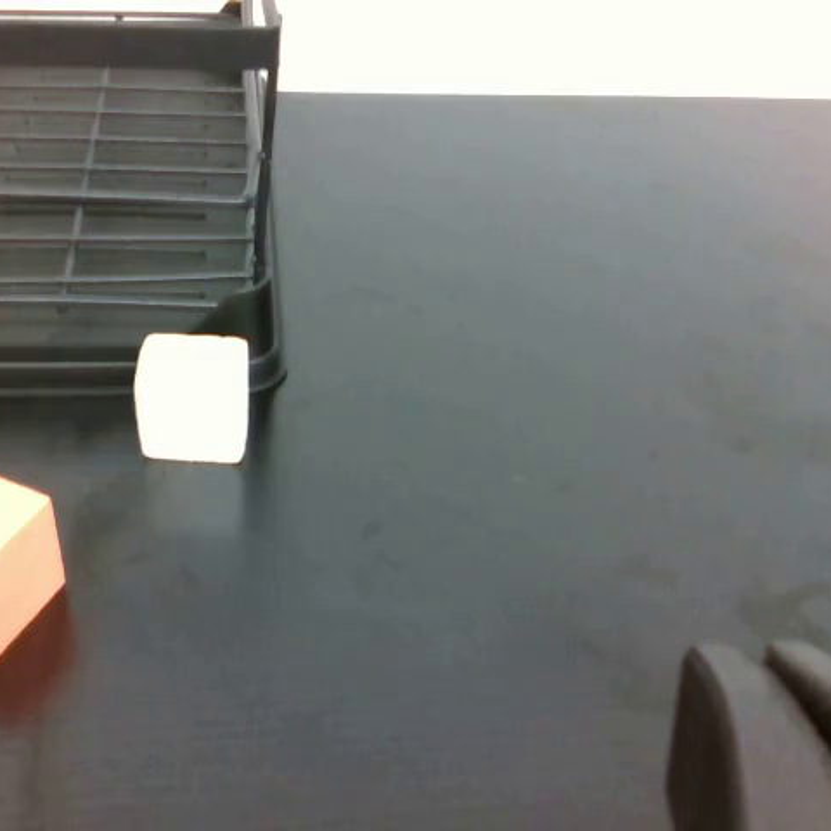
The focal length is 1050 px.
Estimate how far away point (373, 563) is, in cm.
34.0
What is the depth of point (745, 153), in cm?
61.0
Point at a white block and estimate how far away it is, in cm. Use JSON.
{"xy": [191, 376], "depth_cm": 36.1}
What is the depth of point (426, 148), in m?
0.576
